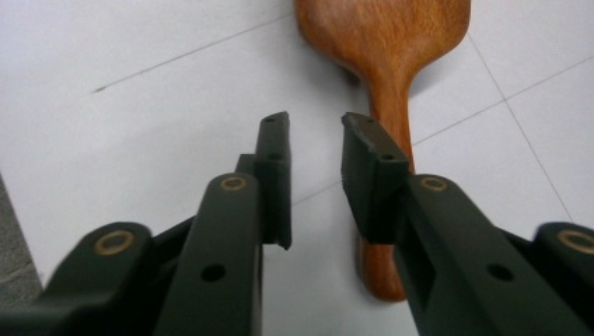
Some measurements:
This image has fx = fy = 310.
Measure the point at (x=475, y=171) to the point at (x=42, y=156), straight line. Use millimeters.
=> 220 millimeters
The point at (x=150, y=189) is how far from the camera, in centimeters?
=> 14.7 centimeters
